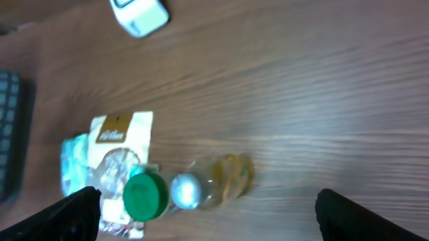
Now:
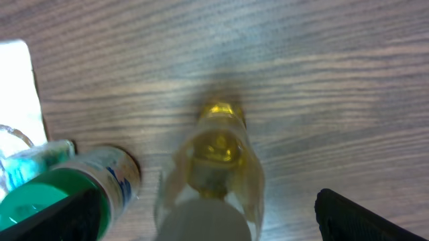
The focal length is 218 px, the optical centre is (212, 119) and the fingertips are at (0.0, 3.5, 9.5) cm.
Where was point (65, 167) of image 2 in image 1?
[154, 173]
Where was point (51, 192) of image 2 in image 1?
[148, 178]
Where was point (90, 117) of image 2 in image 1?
[171, 154]
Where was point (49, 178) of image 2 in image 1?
[147, 174]
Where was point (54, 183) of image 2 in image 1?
[149, 175]
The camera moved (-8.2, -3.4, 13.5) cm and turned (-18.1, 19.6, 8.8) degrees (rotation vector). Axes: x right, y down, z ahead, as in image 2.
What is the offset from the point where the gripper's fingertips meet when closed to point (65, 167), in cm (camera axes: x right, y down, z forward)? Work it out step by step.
Same point in image 1: (154, 173)
Lens distortion: small
With the camera's turn undone = (154, 173) rotated by (18.1, -19.6, -8.8) degrees = (71, 121)
Shift in y = 121 − 167 = -46 px
Pixels from centre = 121 − 119 = 2 px
Depth = (focal length × move down − pixels from centre × move ahead) / shift = (218 × (-3.4) − 2 × 13.5) / (-46) = (-741.2 − 27) / (-46) = -768.2 / (-46) = 16.7 cm
Right of the camera = (x − centre x) × depth / focal length = (65 − 212) × 16.7 / 218 = -11.3 cm
Down from the camera = (y − centre y) × depth / focal length = (167 − 119) × 16.7 / 218 = 3.7 cm
Offset = (right, down, depth) − fingertips = (-11.3, 3.7, 16.7) − (0.0, 3.5, 9.5) = (-11.3, 0.2, 7.2) cm
Would closing now pinch that exact spot? no
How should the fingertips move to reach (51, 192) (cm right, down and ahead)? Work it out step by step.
Same point in image 1: (148, 178)
Lens distortion: small
With the camera's turn undone = (148, 178) rotated by (18.1, -19.6, -8.8) degrees = (66, 128)
Shift in y = 128 − 192 = -64 px
Pixels from centre = 128 − 119 = 9 px
Depth = (focal length × move down − pixels from centre × move ahead) / shift = (218 × (-3.4) − 9 × 13.5) / (-64) = (-741.2 − 121.5) / (-64) = -862.7 / (-64) = 13.5 cm
Right of the camera ≈ -10.1 cm
Down from the camera ≈ 4.6 cm
Offset = (right, down, depth) − fingertips = (-10.1, 4.6, 13.5) − (0.0, 3.5, 9.5) = (-10.1, 1.1, 4.0) cm
Would closing now pinch that exact spot? no
